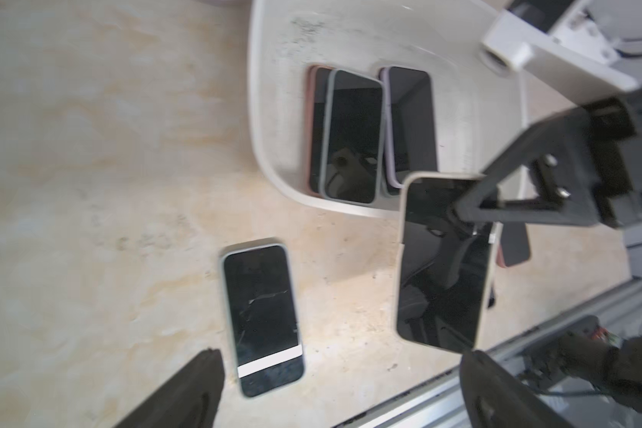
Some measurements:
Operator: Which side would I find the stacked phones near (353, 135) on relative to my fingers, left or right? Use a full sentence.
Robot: For alignment with the stacked phones near (353, 135), the direction of travel is right.
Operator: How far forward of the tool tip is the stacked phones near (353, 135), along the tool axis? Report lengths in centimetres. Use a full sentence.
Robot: The forward offset of the stacked phones near (353, 135) from the gripper's fingertips along the gripper's pointing direction is 23.8 centimetres.
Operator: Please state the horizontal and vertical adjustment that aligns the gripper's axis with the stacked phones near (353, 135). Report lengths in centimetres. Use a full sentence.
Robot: To line the gripper up with the stacked phones near (353, 135) in its own frame, it should move 2.5 centimetres to the right and 2.5 centimetres up.
